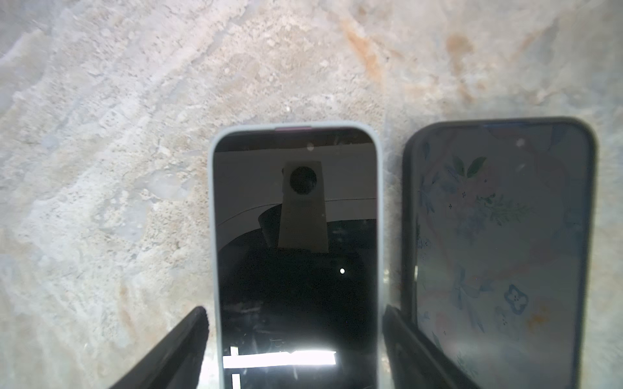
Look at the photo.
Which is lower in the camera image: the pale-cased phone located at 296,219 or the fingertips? The fingertips are lower in the camera image.
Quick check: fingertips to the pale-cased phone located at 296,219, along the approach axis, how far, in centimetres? The pale-cased phone located at 296,219 is 1.7 cm ahead.
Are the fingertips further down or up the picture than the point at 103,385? The fingertips are further up in the picture.
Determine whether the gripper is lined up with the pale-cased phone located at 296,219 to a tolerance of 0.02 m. No
